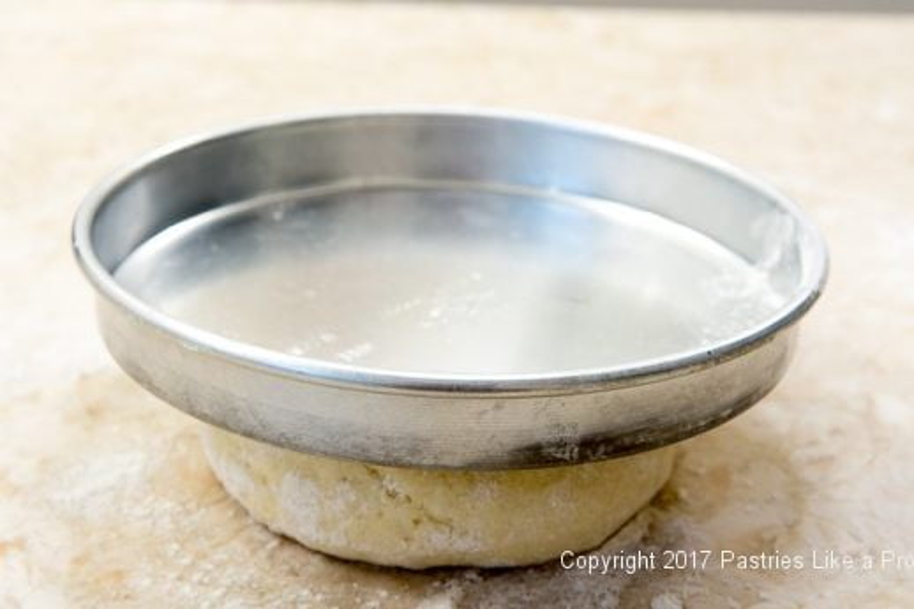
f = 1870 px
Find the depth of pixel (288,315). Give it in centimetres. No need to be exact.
~59 cm

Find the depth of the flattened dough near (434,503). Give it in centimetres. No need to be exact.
~53 cm

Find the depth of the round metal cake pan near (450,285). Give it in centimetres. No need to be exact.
~62 cm

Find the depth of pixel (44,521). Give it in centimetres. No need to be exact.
~56 cm

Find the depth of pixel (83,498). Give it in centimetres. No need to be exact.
~57 cm

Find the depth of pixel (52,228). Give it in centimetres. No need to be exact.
~74 cm

